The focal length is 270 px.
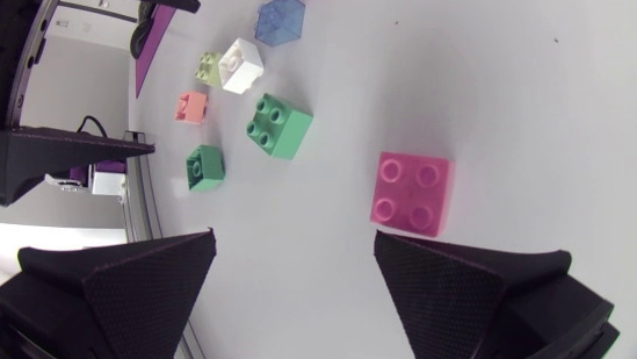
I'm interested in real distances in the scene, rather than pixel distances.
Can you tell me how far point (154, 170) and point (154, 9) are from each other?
551mm

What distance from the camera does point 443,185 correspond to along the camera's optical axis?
9.5 cm

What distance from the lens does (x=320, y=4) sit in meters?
0.161

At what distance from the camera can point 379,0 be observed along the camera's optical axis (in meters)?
0.132

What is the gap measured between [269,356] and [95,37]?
2.942 meters

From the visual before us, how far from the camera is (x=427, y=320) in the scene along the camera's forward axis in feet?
0.241

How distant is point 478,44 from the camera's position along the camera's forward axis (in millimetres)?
100

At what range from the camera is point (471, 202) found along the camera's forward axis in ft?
0.340

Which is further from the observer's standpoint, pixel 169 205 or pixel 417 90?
pixel 169 205

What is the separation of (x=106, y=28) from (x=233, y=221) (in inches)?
110.39

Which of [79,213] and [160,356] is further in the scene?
[79,213]

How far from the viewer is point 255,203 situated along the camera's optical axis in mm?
190

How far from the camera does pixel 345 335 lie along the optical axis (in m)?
0.138

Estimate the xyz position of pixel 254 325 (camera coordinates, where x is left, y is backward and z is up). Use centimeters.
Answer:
(5.0, -18.7, -11.9)

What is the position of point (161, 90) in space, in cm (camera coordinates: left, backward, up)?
(25.3, -35.8, 14.5)

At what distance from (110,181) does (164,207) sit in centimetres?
12.4

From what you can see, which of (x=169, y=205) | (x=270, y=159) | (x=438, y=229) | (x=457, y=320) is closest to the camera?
(x=457, y=320)

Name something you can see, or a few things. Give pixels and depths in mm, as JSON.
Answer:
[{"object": "small red brick", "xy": [412, 192], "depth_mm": 102}]
